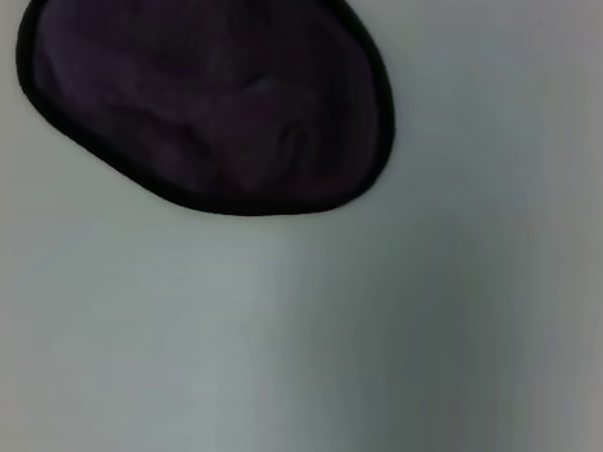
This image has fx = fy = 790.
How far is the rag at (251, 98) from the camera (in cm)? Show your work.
Physical span ≈ 16.1 cm
Edges: (29, 98), (391, 98)
Apparent span = 391 − 29 = 362 px
Distance = focal length × physical span / apparent span = 790 × 16.1 / 362 = 35.1 cm
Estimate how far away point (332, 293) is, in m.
0.357
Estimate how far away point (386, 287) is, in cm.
35.6
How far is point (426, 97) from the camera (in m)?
0.356
